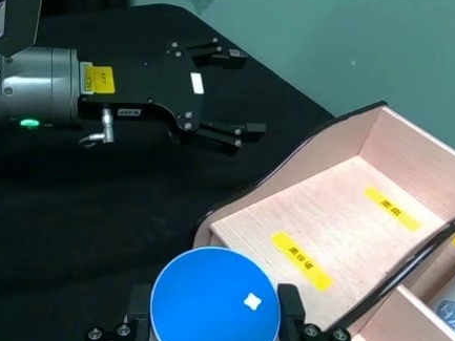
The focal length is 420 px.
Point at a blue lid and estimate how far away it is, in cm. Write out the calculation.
Pixel: (214, 305)
Edge pixels: (151, 310), (278, 310)
Apparent span = 278 - 151 = 127 px
Physical span ≈ 4.7 cm
Distance = focal length × physical span / apparent span = 420 × 4.7 / 127 = 15.5 cm
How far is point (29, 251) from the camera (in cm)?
35.7
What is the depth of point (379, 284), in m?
0.276
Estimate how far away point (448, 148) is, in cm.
31.3
